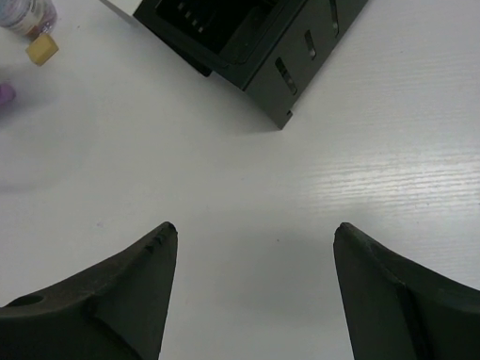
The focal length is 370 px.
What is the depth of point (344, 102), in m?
0.352
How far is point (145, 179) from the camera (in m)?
0.396
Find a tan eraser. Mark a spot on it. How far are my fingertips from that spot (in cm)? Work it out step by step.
Where the fingertips would meet: at (254, 231), depth ≈ 14.9 cm
Tan eraser: at (42, 48), depth ≈ 43.4 cm
Ahead = object depth - fingertip depth = 43.4 - 14.9 = 28.5 cm
Right of the fingertips ≈ -25.5 cm
Down from the fingertips ≈ -17.1 cm
Straight-line distance = √(ahead² + right² + down²) = √(28.5² + (-25.5)² + (-17.1)²) = 41.9 cm
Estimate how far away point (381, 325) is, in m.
0.092
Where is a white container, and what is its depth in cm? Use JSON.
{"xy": [8, 3], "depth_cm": 40.3}
